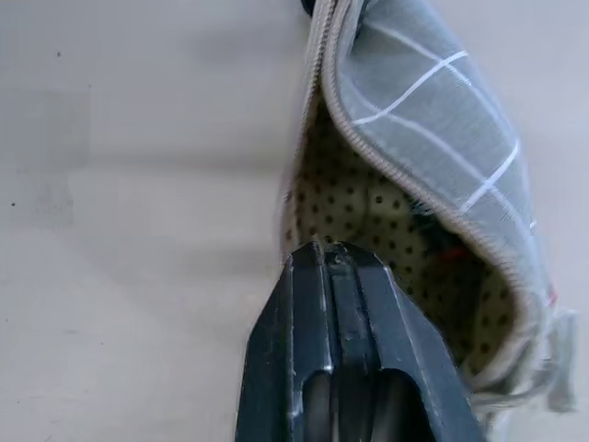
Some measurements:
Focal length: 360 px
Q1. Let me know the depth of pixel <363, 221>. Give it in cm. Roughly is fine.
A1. 15 centimeters

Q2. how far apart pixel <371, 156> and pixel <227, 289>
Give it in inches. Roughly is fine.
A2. 3 inches

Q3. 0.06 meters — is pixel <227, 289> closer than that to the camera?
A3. no

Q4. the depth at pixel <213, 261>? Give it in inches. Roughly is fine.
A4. 6 inches

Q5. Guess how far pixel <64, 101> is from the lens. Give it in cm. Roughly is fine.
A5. 15 centimeters

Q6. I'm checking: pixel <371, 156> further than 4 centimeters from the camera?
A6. yes

